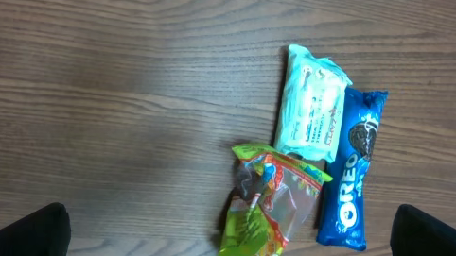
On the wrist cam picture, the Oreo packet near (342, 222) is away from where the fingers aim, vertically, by 0.196 m down.
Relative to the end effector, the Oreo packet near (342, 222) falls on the right.
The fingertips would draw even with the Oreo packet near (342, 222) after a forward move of 0.191 m.
